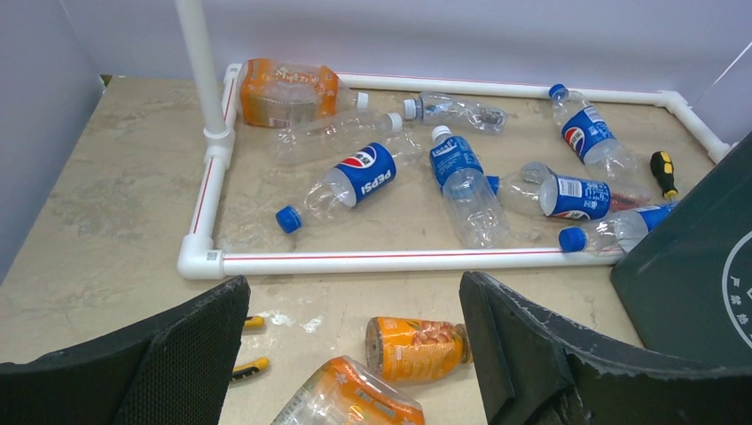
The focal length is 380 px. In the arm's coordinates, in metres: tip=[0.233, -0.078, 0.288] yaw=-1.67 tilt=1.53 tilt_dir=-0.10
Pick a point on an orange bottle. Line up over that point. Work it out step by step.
Orange bottle: at (416, 349)
Spot straight below the gripper: (339, 412)
Gap right in the image ≈ 0.068 m
Gap up in the image ≈ 0.057 m
Image right, in the arm's axes = (cos(yaw), sin(yaw)) = (cos(-1.67), sin(-1.67)) = (-0.099, -0.995)
Image up, in the arm's axes = (-sin(yaw), cos(yaw)) = (0.995, -0.099)
Move = gap right · image right + gap up · image up = 0.068 · (-0.099, -0.995) + 0.057 · (0.995, -0.099) = (0.050, -0.073) m
Goal = tip + move = (0.233, -0.078) + (0.050, -0.073) = (0.283, -0.151) m
Distance to move = √(0.050² + (-0.073)²) = 0.088 m
Lined up to begin with (within 0.02 m)? 0.088 ≥ 0.02, so no
